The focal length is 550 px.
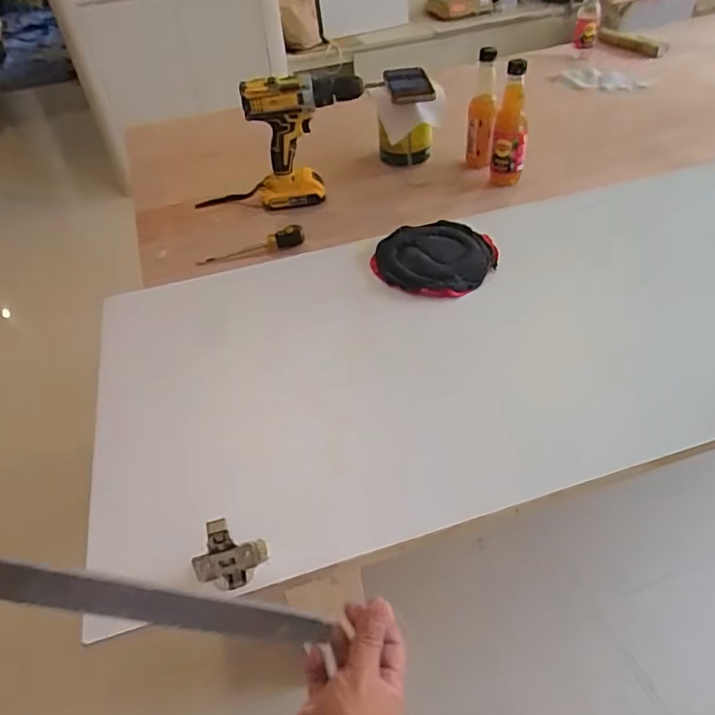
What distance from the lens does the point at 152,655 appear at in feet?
3.517

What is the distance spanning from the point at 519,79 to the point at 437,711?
1252mm

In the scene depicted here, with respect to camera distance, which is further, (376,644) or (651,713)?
(651,713)

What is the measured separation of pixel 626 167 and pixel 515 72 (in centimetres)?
33.0

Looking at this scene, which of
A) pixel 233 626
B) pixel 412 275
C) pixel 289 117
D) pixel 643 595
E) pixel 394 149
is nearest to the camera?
pixel 233 626

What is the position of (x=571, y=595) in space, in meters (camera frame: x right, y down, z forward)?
(0.472, 0.527, 1.223)

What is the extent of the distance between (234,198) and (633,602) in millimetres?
1150

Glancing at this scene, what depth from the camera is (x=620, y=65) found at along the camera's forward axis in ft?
4.521

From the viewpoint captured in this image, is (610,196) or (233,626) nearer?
(233,626)

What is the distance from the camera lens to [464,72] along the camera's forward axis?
56.66 inches

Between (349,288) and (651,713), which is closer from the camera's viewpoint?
(349,288)

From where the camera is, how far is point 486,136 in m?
1.000

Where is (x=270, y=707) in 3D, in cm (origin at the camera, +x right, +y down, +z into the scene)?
(-17.0, 68.1, 107.6)

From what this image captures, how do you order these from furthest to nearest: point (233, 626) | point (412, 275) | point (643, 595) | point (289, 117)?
point (643, 595) → point (289, 117) → point (412, 275) → point (233, 626)

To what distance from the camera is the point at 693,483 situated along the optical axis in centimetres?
120.5

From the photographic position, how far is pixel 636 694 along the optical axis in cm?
109.6

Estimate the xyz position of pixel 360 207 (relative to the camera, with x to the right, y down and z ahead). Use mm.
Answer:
(5, -262, 967)

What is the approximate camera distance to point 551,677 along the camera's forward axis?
117.1cm

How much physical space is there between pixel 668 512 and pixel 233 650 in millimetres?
964

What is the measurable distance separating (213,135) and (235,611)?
4.119 feet

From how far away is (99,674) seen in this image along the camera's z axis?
103.5cm

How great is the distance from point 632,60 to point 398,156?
0.792 metres

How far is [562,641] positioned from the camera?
3.912 ft
